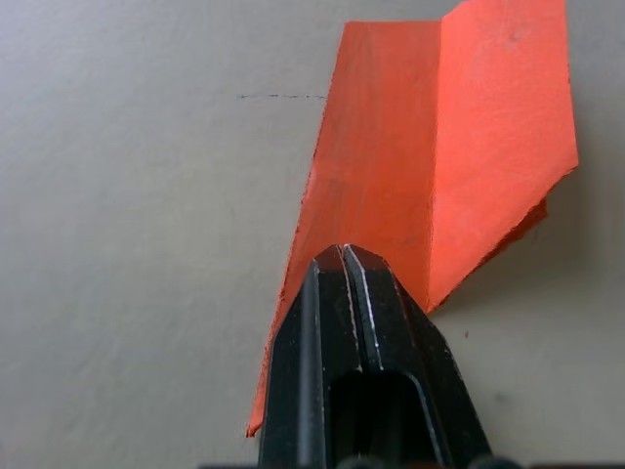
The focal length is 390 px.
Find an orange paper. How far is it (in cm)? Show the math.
Location: (445, 144)
Endpoints: (316, 147), (544, 203)
Size in the image = sqrt((544 - 316)^2 + (203 - 147)^2) = 235 px
Real size: about 6.6 cm
Depth = focal length * real size / size in the image = 390 * 6.6 / 235 = 11.0 cm
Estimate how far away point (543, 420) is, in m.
0.08
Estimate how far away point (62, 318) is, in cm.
9.3
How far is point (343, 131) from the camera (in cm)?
12.3
